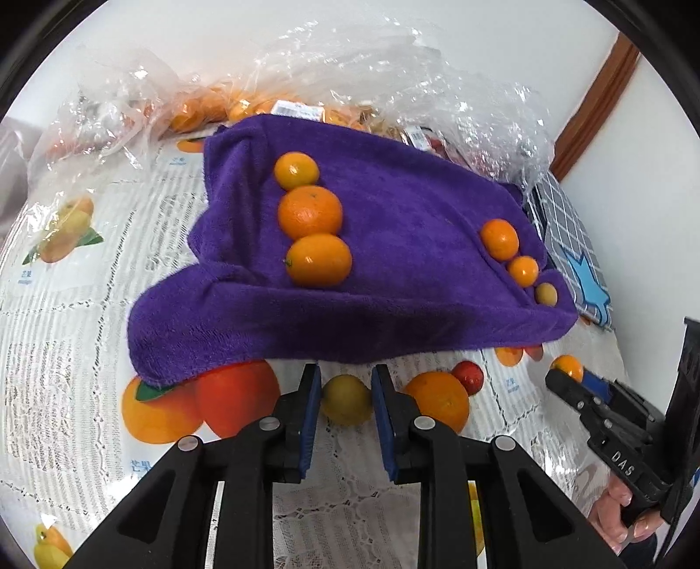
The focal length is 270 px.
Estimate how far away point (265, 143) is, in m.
0.188
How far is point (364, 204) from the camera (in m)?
0.217
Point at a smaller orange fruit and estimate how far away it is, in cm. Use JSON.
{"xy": [319, 261], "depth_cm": 13.8}
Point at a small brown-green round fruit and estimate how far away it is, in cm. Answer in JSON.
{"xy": [346, 402], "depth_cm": 11.2}
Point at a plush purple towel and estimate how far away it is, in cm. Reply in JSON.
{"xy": [424, 285], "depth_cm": 19.0}
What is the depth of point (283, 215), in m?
0.156
